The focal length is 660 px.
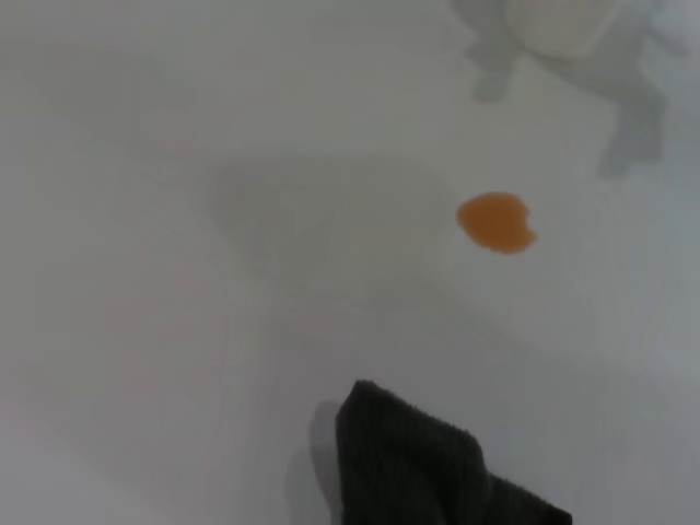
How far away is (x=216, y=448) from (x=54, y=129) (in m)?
0.15

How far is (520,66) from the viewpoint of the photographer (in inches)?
13.79

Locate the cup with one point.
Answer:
(558, 22)

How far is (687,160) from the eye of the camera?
33.5cm

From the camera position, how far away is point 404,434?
0.651 feet

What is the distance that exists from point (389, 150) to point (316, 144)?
0.03 metres

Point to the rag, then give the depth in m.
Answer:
(422, 465), 0.195 m

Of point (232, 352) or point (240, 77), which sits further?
point (240, 77)

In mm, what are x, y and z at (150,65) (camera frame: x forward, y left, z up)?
(300, 86, 90)

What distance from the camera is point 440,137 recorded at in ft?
1.02

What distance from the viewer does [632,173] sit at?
0.32m

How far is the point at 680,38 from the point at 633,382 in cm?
23.8

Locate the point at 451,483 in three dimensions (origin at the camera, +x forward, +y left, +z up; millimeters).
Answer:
(193, -31, -63)

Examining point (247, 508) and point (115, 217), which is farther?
point (115, 217)

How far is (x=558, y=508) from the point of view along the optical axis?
217 mm

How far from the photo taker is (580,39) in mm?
347

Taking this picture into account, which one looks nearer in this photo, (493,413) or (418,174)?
(493,413)

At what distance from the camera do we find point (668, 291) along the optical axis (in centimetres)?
28.6

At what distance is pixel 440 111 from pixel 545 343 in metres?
0.12

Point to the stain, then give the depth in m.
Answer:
(497,221), 0.289 m
